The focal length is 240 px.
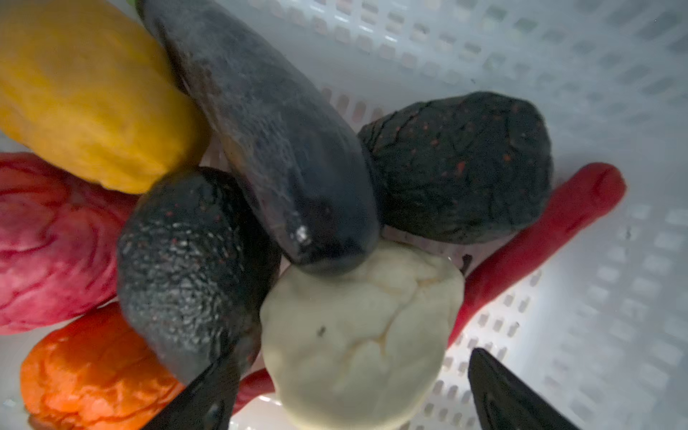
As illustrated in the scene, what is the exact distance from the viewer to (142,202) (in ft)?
0.270

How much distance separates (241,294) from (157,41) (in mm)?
91

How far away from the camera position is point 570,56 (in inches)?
3.30

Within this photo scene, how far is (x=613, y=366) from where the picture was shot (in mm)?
112

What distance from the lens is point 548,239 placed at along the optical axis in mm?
121

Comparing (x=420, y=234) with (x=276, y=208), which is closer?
(x=276, y=208)

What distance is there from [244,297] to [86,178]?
0.237 feet

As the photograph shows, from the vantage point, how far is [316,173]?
0.218ft

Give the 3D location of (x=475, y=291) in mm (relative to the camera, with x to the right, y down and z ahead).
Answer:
(64, 32, 124)

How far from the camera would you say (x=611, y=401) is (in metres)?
0.109

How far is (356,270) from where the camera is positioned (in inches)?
3.20

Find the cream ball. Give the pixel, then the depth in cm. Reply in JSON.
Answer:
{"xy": [357, 335], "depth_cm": 7.8}

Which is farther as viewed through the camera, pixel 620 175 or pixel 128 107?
pixel 620 175

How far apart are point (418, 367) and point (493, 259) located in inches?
2.94

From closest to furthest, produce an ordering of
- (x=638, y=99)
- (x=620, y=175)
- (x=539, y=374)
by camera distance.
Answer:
(x=638, y=99) → (x=620, y=175) → (x=539, y=374)

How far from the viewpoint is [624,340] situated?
0.111m

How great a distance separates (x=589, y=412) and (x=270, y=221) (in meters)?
0.168

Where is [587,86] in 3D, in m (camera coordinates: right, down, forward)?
(0.090, -0.049, 0.092)

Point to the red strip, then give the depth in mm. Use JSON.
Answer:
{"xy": [539, 238], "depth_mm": 122}
